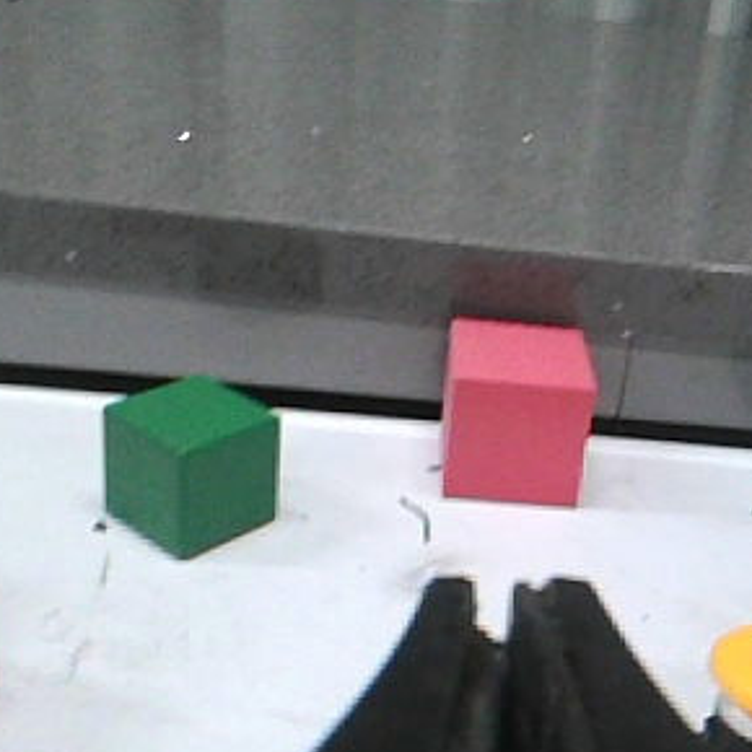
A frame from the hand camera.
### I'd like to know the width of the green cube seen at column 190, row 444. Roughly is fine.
About 6 centimetres

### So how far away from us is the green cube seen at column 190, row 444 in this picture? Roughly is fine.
About 46 centimetres

